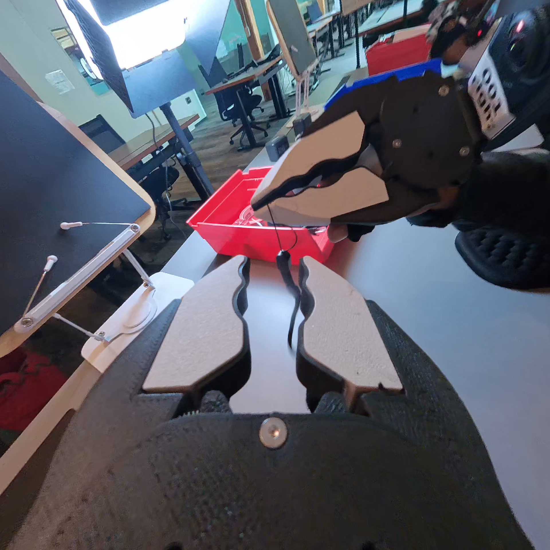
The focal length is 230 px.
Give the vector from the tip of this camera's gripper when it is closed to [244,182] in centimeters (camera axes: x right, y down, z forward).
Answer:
(-7.9, -23.1, 45.3)

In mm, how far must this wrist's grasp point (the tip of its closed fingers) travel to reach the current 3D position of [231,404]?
255

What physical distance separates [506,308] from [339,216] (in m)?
0.282

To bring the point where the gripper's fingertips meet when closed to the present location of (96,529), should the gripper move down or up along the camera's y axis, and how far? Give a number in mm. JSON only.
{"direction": "down", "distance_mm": 51}

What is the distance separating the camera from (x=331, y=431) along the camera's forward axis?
50 mm

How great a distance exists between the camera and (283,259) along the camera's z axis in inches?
7.06

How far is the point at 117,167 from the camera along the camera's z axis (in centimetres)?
40.7

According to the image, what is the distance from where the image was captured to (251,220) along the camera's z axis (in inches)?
23.79

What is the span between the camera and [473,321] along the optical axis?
11.20 inches

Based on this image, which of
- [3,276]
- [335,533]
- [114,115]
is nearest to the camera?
[335,533]

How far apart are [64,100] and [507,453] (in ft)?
18.142

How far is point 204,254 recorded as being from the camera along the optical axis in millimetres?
573

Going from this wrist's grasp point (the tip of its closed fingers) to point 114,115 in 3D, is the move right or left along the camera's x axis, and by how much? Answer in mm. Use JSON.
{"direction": "left", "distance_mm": 2838}

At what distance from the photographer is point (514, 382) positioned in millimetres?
236

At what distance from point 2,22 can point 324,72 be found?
4.863 metres

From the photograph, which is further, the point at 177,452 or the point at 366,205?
the point at 366,205

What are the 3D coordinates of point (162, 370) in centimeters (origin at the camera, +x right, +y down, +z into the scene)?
(-3.2, 2.8, 6.6)

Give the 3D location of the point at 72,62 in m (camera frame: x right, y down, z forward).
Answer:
(-3.068, -3.211, 3.488)

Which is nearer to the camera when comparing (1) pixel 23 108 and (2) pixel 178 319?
(2) pixel 178 319

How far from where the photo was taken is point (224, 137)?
4.117 meters

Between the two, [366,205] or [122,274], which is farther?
[122,274]

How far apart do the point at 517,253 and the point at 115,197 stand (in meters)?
0.607

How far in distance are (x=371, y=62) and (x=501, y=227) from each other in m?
1.263

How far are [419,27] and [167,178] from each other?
6.344 feet

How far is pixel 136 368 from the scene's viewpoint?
67mm

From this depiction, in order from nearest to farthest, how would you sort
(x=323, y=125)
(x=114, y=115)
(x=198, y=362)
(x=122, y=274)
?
(x=198, y=362) < (x=323, y=125) < (x=122, y=274) < (x=114, y=115)

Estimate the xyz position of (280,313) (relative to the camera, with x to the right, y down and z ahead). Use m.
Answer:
(0.008, 0.064, 0.386)
